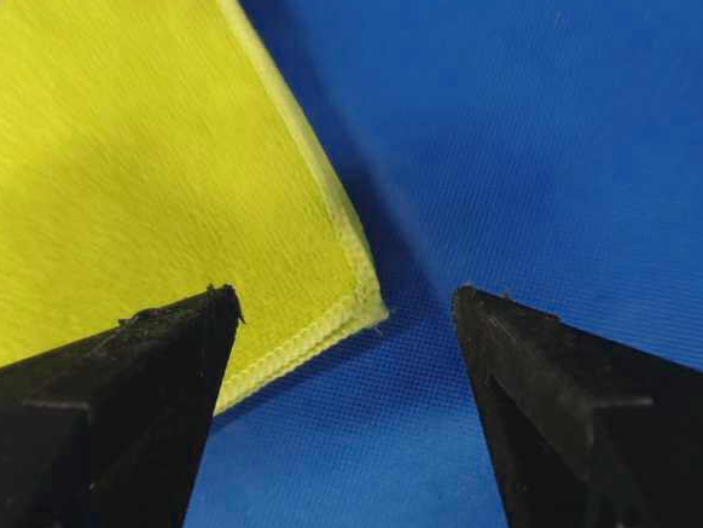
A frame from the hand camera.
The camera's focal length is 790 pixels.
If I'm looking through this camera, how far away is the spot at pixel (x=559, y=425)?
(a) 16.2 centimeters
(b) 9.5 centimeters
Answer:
(b) 9.5 centimeters
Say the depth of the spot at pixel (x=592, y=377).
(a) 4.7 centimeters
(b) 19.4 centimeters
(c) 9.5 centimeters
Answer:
(c) 9.5 centimeters
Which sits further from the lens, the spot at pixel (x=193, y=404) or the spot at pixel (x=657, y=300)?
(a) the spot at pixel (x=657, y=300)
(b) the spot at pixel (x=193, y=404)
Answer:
(a) the spot at pixel (x=657, y=300)
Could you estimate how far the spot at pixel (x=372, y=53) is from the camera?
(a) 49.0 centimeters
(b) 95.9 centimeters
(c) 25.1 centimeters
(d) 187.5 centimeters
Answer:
(c) 25.1 centimeters
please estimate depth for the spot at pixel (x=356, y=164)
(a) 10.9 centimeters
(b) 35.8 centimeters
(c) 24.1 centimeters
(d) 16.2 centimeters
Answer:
(c) 24.1 centimeters
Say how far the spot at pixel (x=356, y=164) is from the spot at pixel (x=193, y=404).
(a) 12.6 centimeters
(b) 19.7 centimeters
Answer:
(a) 12.6 centimeters
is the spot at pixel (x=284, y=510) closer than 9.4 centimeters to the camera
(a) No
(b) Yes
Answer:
(a) No
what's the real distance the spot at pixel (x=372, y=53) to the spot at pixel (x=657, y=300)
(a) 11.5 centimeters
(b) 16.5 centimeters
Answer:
(a) 11.5 centimeters
